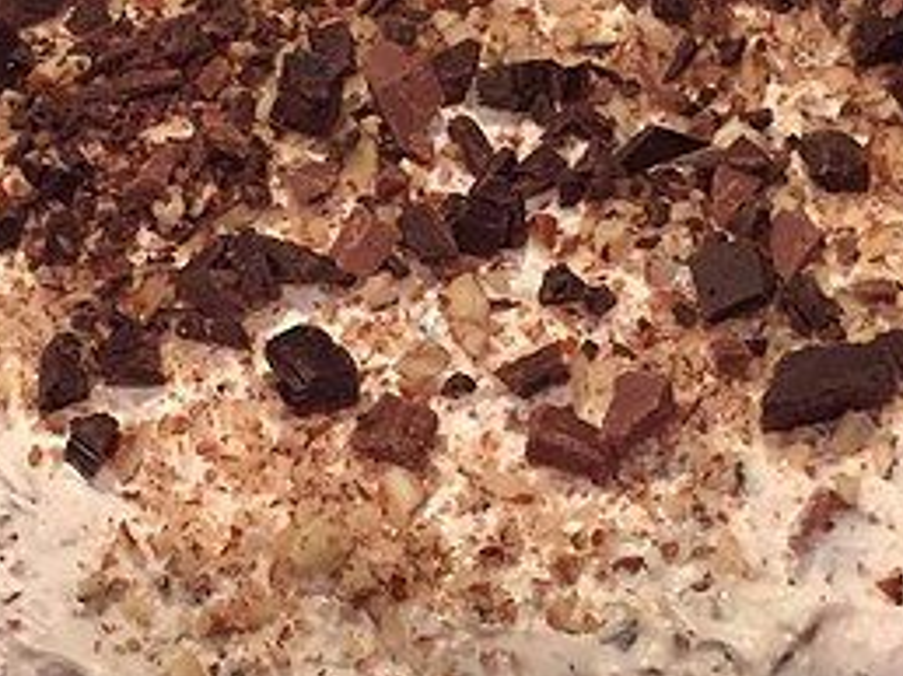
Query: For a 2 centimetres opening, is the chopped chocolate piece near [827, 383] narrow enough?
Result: yes
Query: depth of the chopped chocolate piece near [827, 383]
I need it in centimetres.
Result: about 52 centimetres
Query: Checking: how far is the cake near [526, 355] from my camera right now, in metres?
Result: about 0.52 metres
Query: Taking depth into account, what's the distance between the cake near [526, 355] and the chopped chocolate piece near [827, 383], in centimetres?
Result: about 4 centimetres
